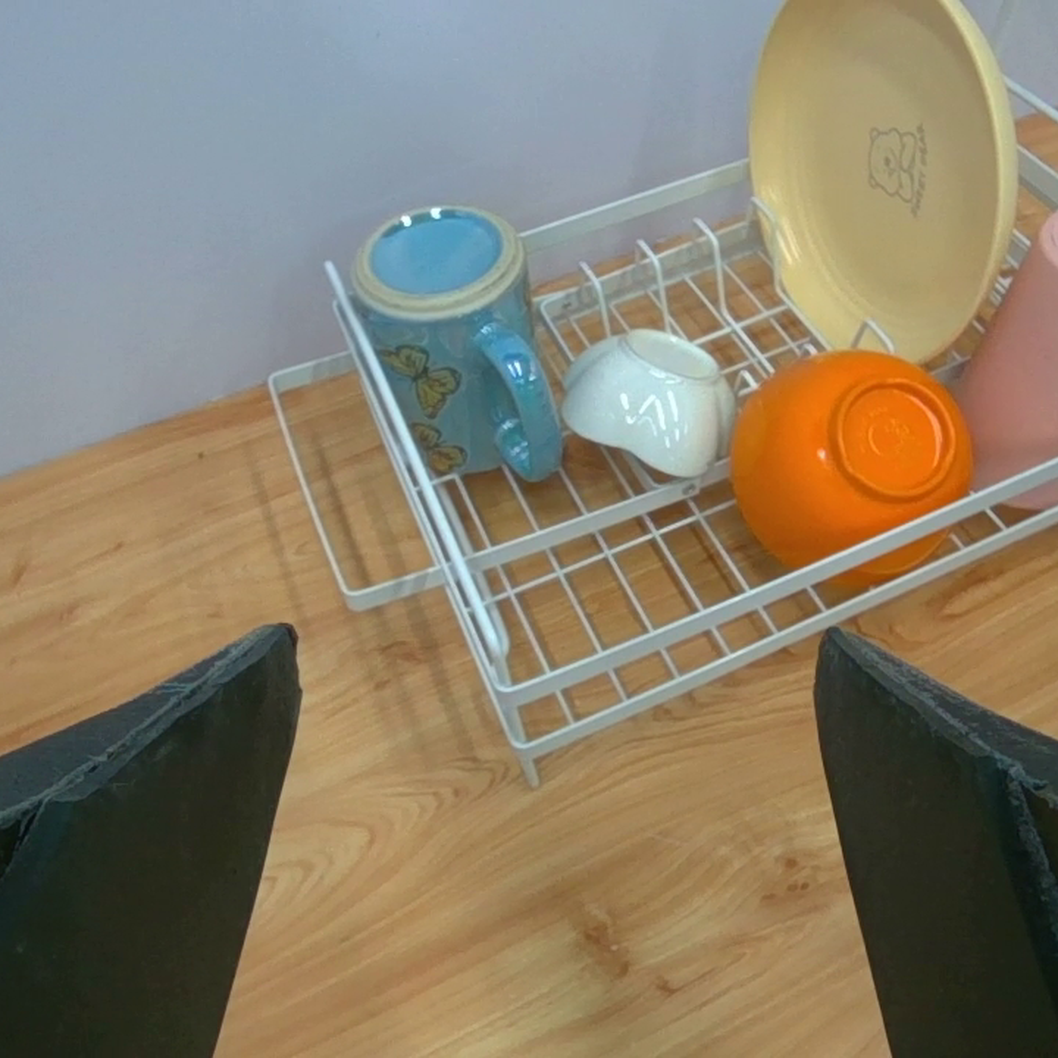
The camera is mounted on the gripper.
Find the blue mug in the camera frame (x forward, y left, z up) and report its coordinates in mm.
[450, 48, 92]
